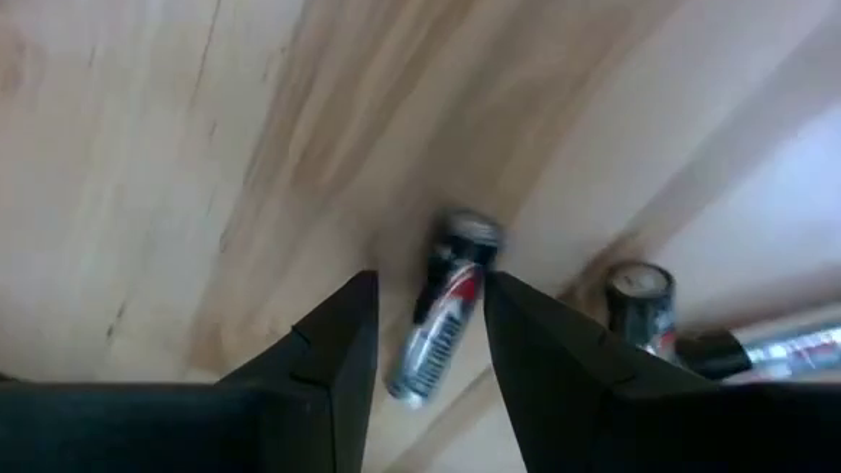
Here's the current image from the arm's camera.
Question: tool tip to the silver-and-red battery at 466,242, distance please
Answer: 0.7 in from the fingertips.

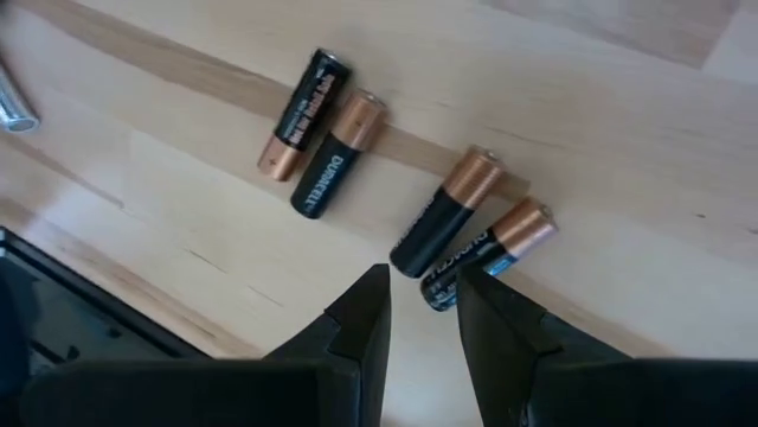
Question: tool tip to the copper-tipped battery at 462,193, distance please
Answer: 1.2 in from the fingertips.

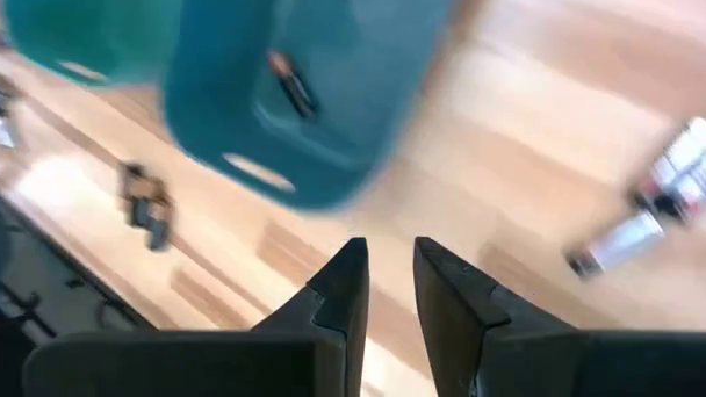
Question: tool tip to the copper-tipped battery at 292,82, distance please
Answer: 7.7 in from the fingertips.

